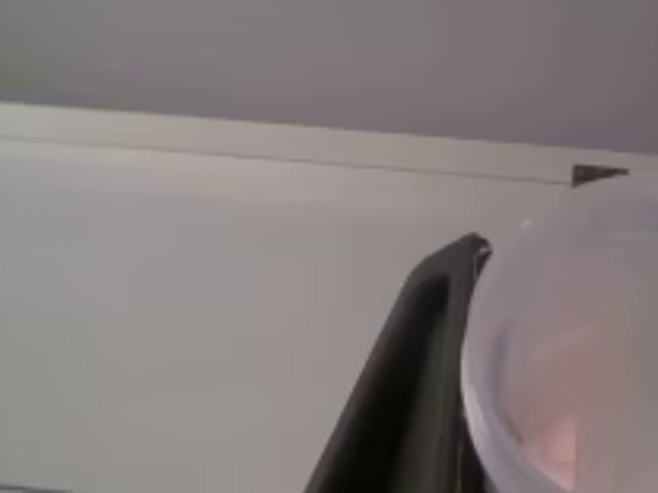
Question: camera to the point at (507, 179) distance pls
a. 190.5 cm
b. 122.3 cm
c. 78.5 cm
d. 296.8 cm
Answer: c

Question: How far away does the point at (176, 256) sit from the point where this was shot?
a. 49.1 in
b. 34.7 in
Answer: b

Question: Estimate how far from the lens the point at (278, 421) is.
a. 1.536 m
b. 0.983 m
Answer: b

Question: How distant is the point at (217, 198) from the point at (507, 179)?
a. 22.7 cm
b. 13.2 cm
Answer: a

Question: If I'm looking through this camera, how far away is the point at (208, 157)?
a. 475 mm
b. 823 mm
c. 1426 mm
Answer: b

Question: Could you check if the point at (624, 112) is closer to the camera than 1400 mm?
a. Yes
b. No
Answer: a

